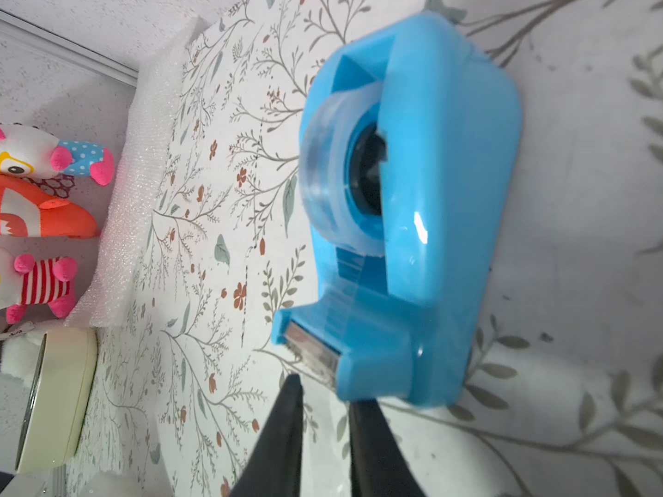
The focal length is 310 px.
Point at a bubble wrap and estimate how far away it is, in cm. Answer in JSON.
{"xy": [133, 205], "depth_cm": 46.7}
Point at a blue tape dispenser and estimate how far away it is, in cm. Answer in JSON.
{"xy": [413, 116], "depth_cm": 7.0}
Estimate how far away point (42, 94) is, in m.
0.626
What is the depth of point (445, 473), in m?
0.092
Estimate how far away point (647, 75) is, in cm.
7.4
